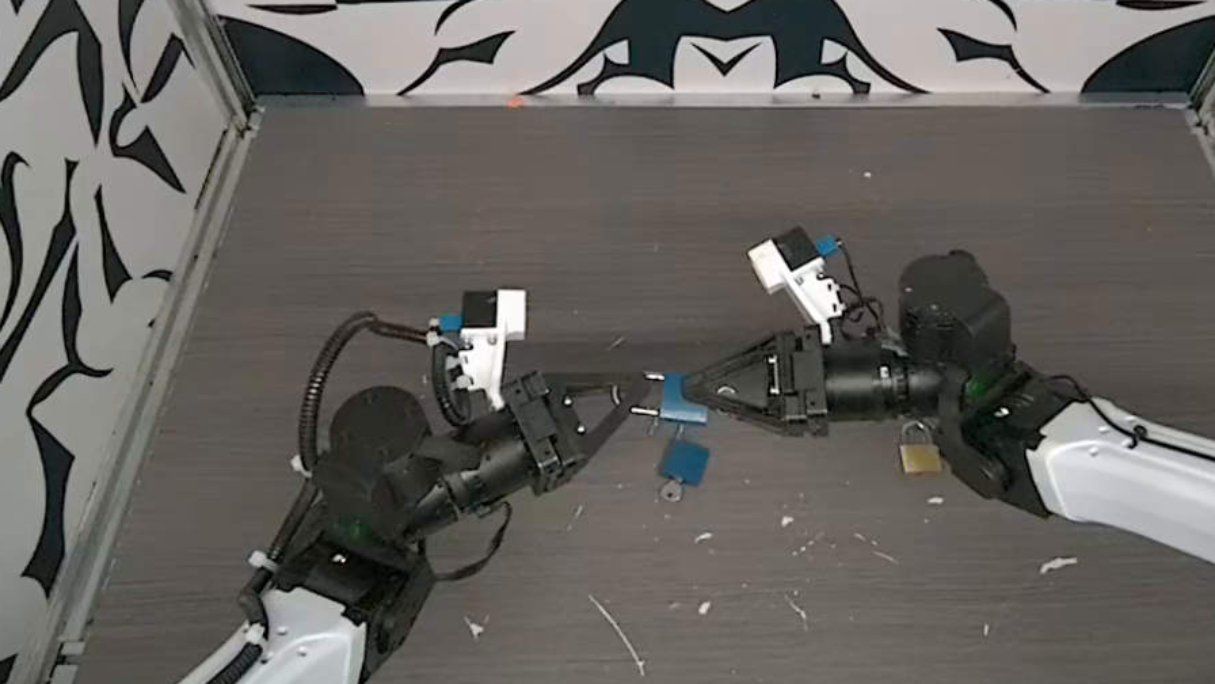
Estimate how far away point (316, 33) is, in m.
1.21
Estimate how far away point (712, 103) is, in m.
1.27
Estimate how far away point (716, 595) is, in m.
0.88
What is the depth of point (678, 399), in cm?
73.7
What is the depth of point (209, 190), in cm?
122.6
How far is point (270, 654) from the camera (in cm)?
54.9
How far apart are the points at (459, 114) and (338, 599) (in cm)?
72.6
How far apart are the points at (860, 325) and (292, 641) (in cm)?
41.5
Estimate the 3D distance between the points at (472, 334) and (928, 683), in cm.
46.3
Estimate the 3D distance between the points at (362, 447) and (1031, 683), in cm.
57.6
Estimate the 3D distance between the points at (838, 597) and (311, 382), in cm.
50.6
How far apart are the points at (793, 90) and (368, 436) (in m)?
0.80
